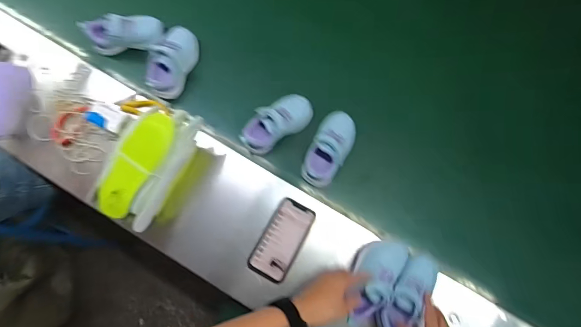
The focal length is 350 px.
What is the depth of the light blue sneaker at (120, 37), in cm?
75.5
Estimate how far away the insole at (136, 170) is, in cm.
56.9
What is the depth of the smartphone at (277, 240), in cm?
67.4
